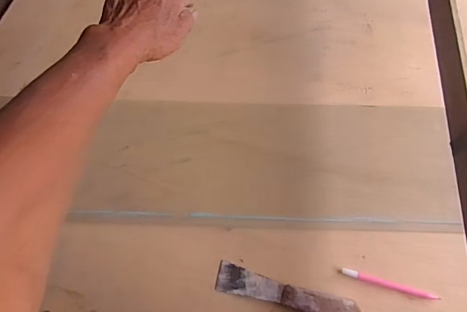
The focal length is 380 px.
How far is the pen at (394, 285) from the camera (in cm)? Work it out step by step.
Edge pixels: (338, 269), (439, 299)
Physical span parallel to the image plane ≈ 15.1 cm
Span in the image = √((439 - 338)² + (299 - 269)²) = 105 px
Depth = focal length · physical span / span in the image = 380 · 15.1 / 105 = 54.6 cm
